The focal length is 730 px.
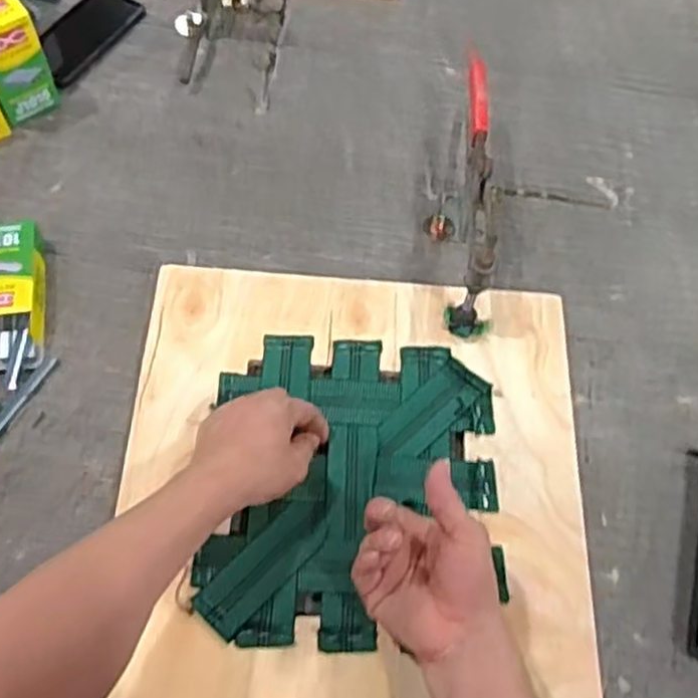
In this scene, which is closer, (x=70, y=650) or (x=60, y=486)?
(x=70, y=650)

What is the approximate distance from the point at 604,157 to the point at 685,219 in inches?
4.50

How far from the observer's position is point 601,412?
0.697m

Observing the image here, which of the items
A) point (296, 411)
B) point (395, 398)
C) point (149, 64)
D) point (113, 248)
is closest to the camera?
point (296, 411)

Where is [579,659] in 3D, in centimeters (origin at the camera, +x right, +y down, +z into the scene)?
(18.2, 24.7, 57.5)

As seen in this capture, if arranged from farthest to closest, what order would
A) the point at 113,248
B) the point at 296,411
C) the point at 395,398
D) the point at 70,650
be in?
1. the point at 113,248
2. the point at 395,398
3. the point at 296,411
4. the point at 70,650

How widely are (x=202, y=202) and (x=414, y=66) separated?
0.318m

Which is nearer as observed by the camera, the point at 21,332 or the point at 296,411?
the point at 296,411

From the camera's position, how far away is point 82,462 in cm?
65.1

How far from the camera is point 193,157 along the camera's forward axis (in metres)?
0.836

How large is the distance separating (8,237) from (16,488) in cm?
25.5

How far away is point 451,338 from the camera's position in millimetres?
714

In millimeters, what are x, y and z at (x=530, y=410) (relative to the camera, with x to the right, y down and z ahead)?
(166, 58, 681)

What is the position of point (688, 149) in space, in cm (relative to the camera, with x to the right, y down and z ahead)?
(38.0, -22.2, 86.2)

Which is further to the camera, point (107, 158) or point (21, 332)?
point (107, 158)

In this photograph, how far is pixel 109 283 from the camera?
0.747m

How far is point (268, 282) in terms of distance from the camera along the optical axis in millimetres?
736

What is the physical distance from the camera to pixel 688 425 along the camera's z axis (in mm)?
697

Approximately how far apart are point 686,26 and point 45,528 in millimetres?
949

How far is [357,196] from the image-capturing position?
815mm

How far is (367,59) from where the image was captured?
918 millimetres

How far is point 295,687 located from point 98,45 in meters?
0.784

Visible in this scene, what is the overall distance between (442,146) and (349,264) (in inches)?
7.77
